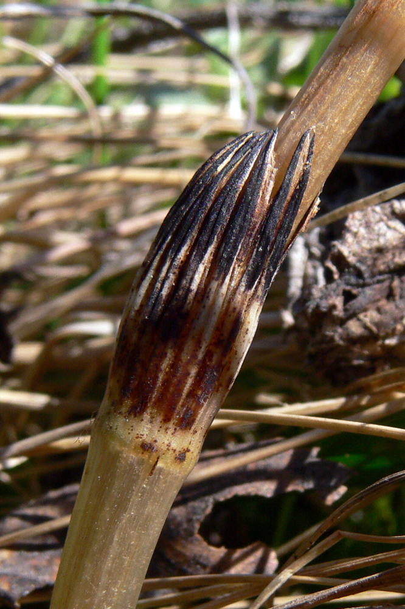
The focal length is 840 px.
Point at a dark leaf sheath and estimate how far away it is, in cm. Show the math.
Position in the image: (205, 285)
Endpoints: (139, 438), (275, 134)
Size in pixels = √((275 - 139)² + (438 - 134)²) = 333 px
Actual size ≈ 1.7 cm
Distance from the camera = focal length · actual size / size in pixels = 840 · 1.7 / 333 = 4.3 cm
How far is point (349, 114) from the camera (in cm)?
4.5
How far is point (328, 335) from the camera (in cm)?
5.4
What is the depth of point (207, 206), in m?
0.04
